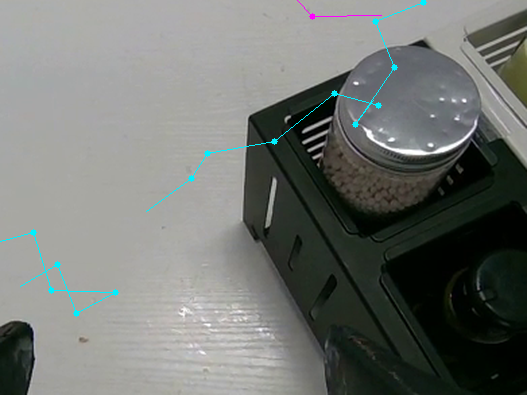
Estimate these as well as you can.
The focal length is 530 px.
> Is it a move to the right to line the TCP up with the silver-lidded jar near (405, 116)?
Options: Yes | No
Yes
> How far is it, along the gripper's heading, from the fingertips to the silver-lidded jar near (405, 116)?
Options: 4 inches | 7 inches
4 inches
